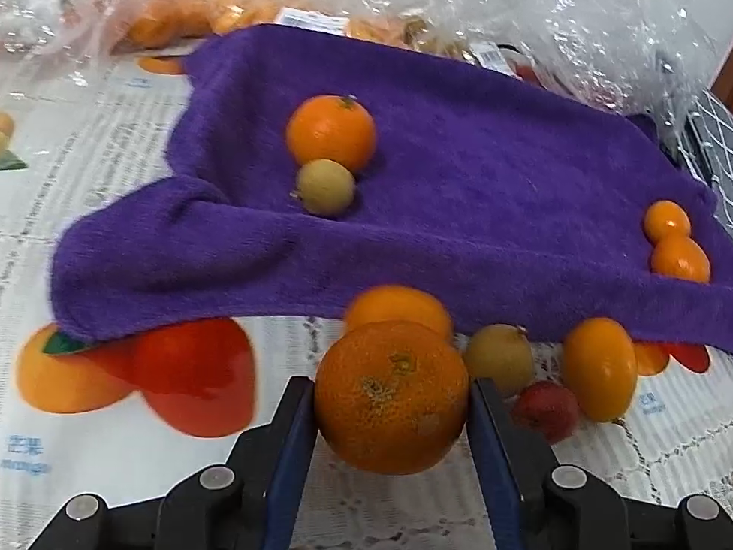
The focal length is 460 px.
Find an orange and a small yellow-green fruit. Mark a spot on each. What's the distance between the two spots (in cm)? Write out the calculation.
Orange: at (392, 389), depth: about 10.4 cm
Small yellow-green fruit: at (325, 186), depth: about 18.8 cm
Offset across the image: about 6.8 cm
Depth offset = 18.8 - 10.4 = 8.4 cm
Distance = sqrt(offset across the image^2 + depth offset^2) = sqrt(6.8^2 + 8.4^2) = 10.8 cm
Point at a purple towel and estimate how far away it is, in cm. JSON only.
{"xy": [505, 200], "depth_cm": 25.6}
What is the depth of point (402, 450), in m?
0.102
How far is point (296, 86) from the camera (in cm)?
27.2
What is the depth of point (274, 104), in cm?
25.1
